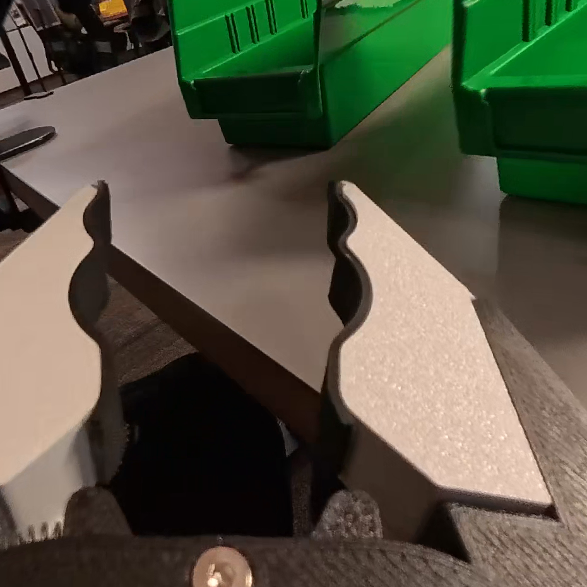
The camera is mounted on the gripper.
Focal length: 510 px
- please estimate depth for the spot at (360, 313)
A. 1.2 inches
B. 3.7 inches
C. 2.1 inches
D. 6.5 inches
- B
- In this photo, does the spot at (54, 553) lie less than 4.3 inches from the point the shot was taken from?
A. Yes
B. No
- A
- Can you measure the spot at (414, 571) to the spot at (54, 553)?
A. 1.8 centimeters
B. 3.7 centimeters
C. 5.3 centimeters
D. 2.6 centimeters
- B
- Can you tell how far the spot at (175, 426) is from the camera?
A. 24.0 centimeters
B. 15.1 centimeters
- A
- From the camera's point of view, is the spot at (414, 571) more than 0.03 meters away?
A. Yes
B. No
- A
